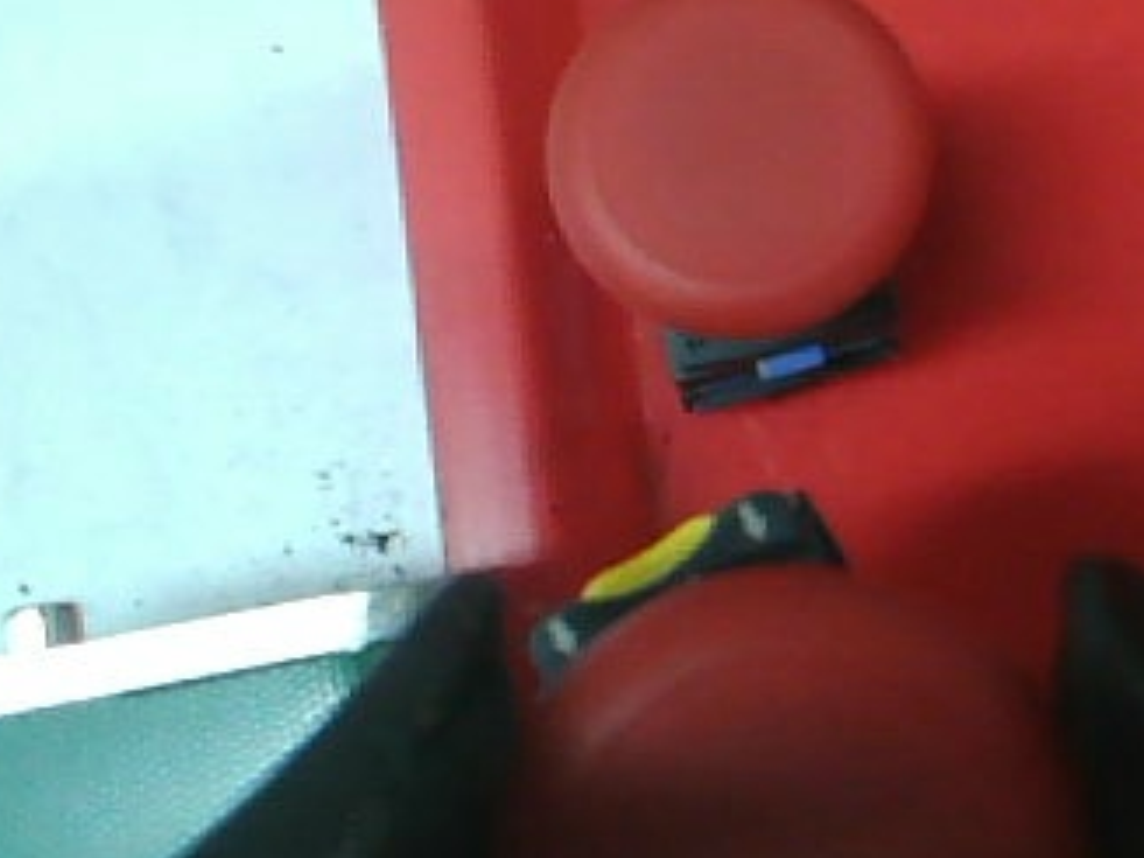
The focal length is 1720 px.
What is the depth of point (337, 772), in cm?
8.7
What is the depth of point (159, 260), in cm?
24.2
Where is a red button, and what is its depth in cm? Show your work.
Position in the image: (743, 134)
Edge pixels: (551, 152), (932, 152)
Apparent span = 932 - 551 = 381 px
Physical span: about 3.7 cm
Depth = focal length * physical span / apparent span = 1720 * 3.7 / 381 = 16.7 cm
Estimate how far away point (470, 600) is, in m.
0.109
